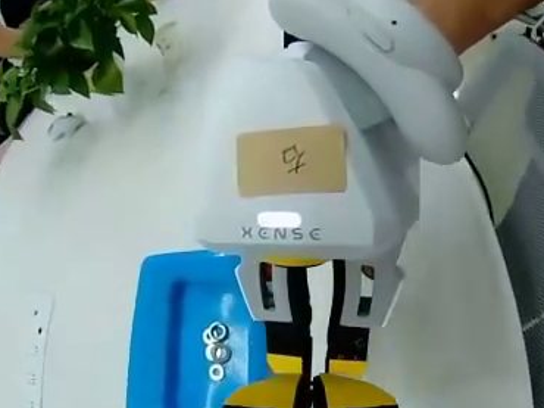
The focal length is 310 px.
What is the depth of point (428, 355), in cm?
24.6
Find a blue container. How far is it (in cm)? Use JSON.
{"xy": [188, 290], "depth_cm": 30.5}
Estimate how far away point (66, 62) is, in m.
0.343
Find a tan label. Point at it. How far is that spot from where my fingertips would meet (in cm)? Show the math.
Where the fingertips would meet: at (316, 379), depth ≈ 11.6 cm
Tan label: at (303, 159), depth ≈ 6.8 cm
Forward = object depth − fingertip depth = 6.8 − 11.6 = -4.8 cm
Right of the fingertips ≈ -0.4 cm
Down from the fingertips ≈ -7.5 cm
Distance = √(forward² + right² + down²) = √((-4.8)² + (-0.4)² + (-7.5)²) = 8.9 cm
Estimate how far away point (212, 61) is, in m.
0.559
